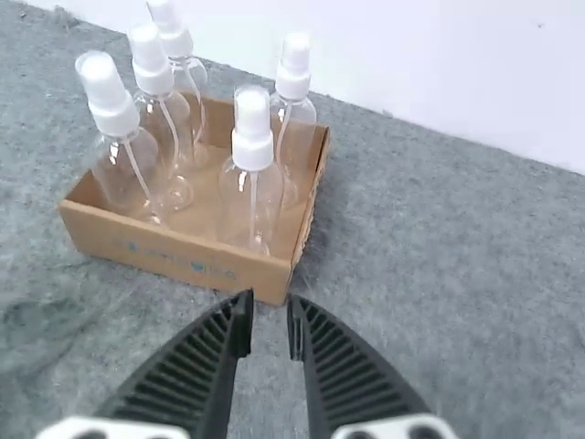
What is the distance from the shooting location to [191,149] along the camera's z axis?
338mm

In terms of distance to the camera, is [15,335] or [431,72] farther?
[431,72]

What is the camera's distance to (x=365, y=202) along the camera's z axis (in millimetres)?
328

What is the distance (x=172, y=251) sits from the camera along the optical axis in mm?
258

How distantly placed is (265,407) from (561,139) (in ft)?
1.12

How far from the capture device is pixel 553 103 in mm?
356

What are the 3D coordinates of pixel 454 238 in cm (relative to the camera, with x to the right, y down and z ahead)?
(11.8, 1.4, 31.7)

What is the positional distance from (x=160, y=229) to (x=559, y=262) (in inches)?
11.40

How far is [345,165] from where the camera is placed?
35.0 centimetres

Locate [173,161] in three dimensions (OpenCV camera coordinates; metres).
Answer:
(-0.102, -0.047, 0.329)

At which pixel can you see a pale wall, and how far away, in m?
(439,55), 0.369 m

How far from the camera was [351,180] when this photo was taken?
0.34 meters

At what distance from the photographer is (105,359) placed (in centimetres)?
24.6

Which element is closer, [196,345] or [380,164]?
[196,345]

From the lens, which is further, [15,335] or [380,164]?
[380,164]

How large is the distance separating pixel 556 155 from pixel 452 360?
0.773 feet

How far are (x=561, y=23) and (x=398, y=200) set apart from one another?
0.592 ft

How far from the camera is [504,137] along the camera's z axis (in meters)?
0.39
